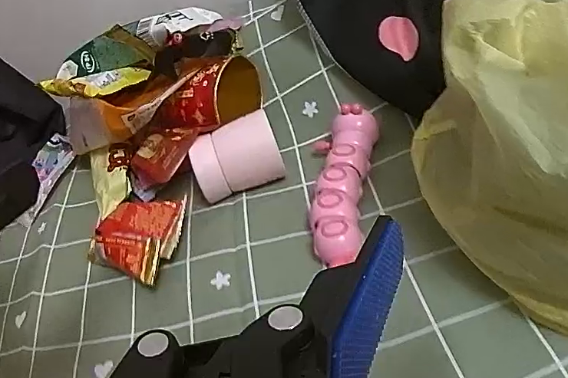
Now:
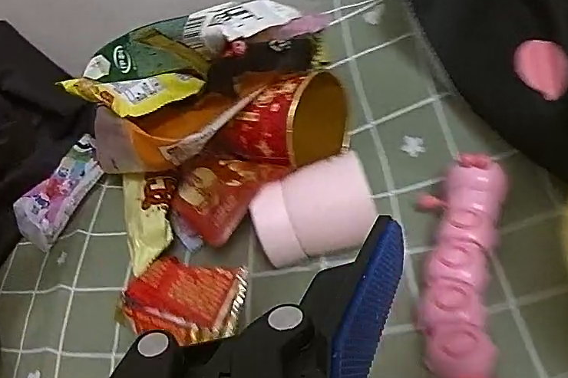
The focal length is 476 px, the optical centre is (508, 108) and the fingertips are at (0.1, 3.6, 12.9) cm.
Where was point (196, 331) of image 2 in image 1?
[150, 244]
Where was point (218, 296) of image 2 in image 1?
[166, 221]
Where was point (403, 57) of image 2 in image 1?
[300, 43]
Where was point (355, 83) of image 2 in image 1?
[265, 66]
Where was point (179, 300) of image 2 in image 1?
[137, 226]
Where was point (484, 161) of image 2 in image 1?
[358, 109]
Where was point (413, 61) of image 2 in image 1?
[308, 45]
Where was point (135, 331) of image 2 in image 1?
[105, 259]
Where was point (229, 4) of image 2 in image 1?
[169, 10]
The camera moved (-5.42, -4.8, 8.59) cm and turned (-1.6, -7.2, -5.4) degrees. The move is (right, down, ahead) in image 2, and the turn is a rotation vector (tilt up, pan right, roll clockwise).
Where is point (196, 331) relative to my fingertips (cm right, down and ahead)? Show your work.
Same point in image 1: (150, 244)
Lens distortion: too large to triangulate
Depth ≈ 17.5 cm
Right of the camera ≈ -15.1 cm
Down from the camera ≈ 10.8 cm
From the fingertips = (right, down, depth) - fingertips = (-15.1, 10.8, 17.5) - (0.1, 3.6, 12.9) = (-15.2, 7.2, 4.6) cm
Between the fingers? no
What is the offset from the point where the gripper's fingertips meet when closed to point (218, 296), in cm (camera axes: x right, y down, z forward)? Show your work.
Same point in image 1: (166, 221)
Lens distortion: too large to triangulate
Depth ≈ 19.5 cm
Right of the camera ≈ -14.7 cm
Down from the camera ≈ 9.5 cm
From the fingertips = (right, down, depth) - fingertips = (-14.7, 9.5, 19.5) - (0.1, 3.6, 12.9) = (-14.8, 5.9, 6.6) cm
Between the fingers? no
